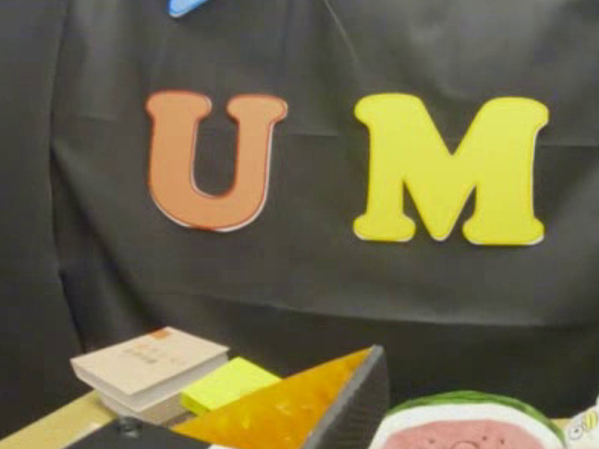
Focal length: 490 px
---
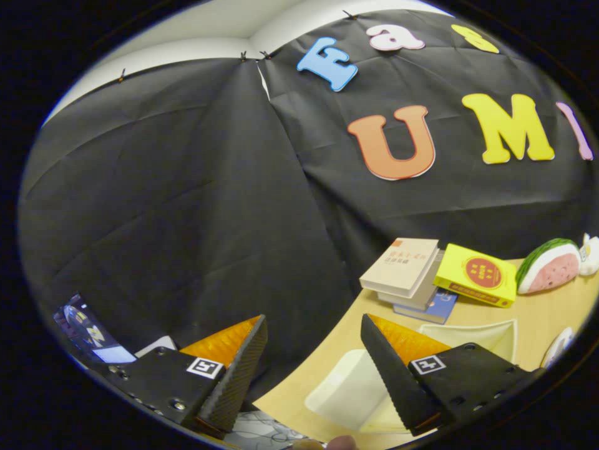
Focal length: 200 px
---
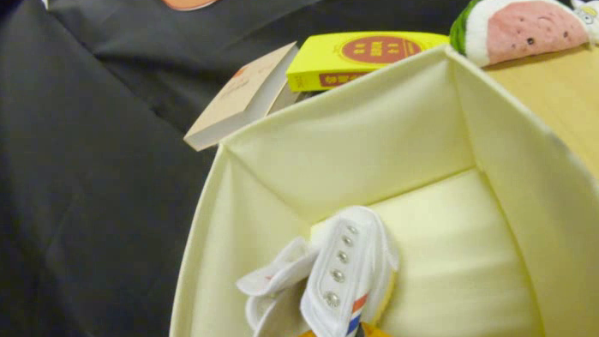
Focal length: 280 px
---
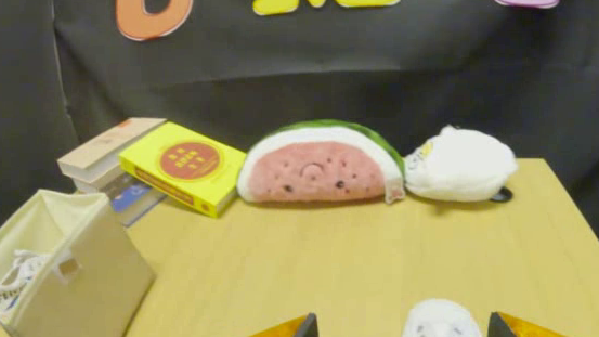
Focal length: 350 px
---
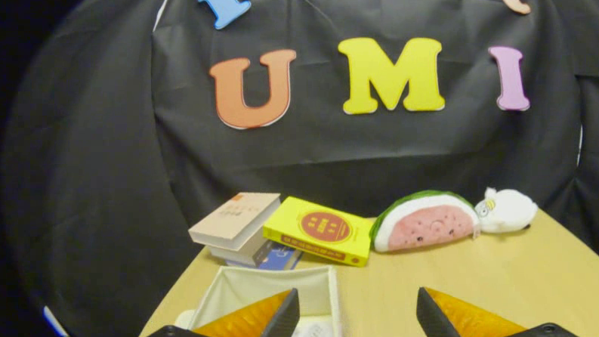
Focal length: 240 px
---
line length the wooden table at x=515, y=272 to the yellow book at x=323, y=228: 49.5 centimeters
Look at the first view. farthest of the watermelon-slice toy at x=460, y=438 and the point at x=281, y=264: the point at x=281, y=264
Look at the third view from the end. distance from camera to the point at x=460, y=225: 21.7 centimeters
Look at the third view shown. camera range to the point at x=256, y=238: 20.2 centimeters
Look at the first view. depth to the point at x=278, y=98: 93.8 centimeters
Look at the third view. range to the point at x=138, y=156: 72.6 centimeters
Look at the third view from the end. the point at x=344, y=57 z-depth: 39.9 centimeters
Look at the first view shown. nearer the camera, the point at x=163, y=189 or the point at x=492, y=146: the point at x=492, y=146
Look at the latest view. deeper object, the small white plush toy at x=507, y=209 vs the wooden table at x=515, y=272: the small white plush toy
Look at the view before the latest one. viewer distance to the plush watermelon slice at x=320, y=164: 58.4 centimeters
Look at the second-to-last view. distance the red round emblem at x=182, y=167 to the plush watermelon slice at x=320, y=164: 30.2 centimeters
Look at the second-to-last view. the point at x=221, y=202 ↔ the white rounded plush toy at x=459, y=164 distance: 43.0 centimeters
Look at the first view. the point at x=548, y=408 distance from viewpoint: 84.1 centimeters
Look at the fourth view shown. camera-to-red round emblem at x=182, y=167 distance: 69.3 centimeters
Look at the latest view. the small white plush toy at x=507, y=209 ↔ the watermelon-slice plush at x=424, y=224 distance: 25.0 centimeters
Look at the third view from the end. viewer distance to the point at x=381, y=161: 21.6 centimeters
